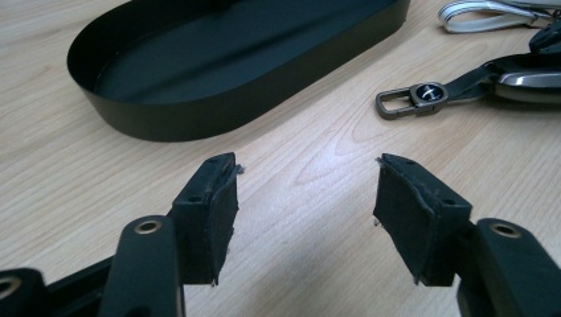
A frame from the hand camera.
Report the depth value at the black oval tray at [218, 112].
~16 cm

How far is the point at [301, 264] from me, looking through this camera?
~13 cm

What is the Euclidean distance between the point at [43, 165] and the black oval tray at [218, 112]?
~11 cm

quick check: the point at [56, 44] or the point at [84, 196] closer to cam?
the point at [84, 196]

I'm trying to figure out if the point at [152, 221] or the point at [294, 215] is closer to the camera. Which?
the point at [152, 221]

